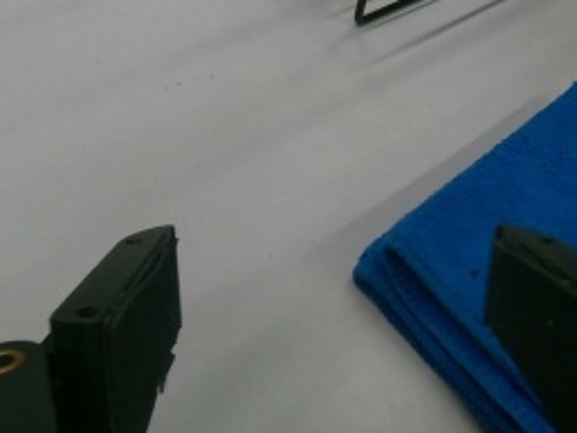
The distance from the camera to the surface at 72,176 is 18.1 cm.
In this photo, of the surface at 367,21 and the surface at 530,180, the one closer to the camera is the surface at 530,180.
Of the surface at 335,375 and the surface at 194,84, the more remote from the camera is the surface at 194,84.
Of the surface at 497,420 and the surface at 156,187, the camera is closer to the surface at 497,420.
